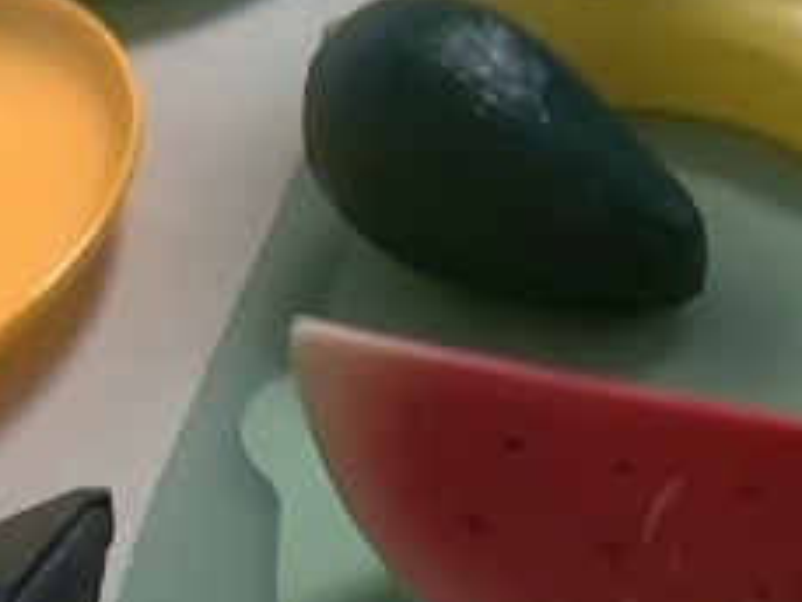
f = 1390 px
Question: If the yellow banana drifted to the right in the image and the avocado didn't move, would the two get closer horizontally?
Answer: No.

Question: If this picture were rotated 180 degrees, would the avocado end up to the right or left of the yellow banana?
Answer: Right.

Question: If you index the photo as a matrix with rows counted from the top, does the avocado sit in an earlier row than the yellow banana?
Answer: No.

